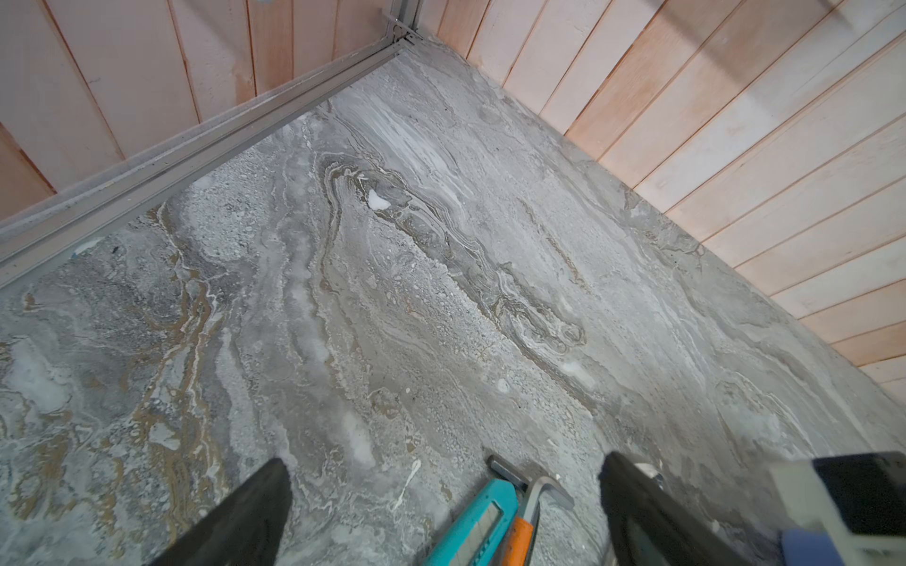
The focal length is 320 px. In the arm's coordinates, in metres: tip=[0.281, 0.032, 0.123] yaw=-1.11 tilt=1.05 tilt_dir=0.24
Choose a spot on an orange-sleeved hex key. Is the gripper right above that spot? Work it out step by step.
Orange-sleeved hex key: at (519, 539)
Where the gripper would land: (368, 486)
Gap right in the image ≈ 0.093 m
Gap up in the image ≈ -0.026 m
Image right, in the arm's axes = (cos(yaw), sin(yaw)) = (cos(-1.11), sin(-1.11)) = (0.445, -0.896)
Image up, in the arm's axes = (-sin(yaw), cos(yaw)) = (0.896, 0.445)
Move = gap right × image right + gap up × image up = 0.093 × (0.445, -0.896) + (-0.026) × (0.896, 0.445) = (0.018, -0.095) m
Goal = tip + move = (0.281, 0.032) + (0.018, -0.095) = (0.299, -0.063) m
Distance to move = √(0.018² + (-0.095)²) = 0.097 m
Lined up (within 0.02 m)? 0.097 ≥ 0.02, so no
